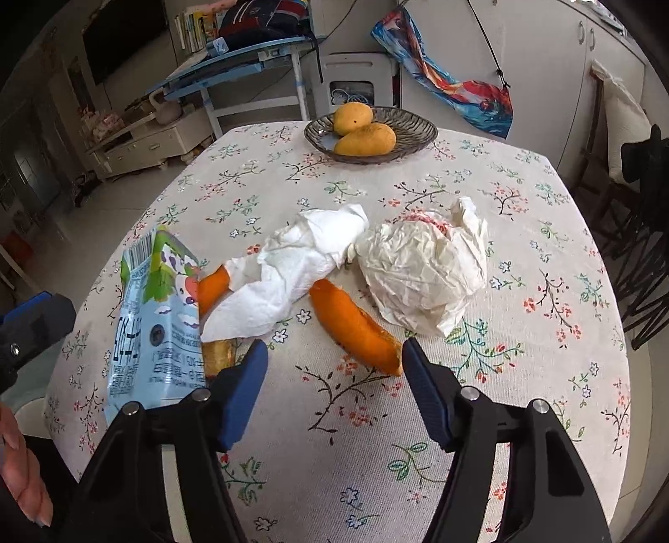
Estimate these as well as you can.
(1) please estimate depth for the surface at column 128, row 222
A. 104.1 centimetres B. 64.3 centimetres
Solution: A
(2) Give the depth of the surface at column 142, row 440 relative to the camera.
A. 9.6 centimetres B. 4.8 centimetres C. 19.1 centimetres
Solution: B
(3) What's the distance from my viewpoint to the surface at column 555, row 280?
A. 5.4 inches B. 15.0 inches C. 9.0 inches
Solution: A
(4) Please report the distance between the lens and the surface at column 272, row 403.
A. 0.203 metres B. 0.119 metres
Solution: B
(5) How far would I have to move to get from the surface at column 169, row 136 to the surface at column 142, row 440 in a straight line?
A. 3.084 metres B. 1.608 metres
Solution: B
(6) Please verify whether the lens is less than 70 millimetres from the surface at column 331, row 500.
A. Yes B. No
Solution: B
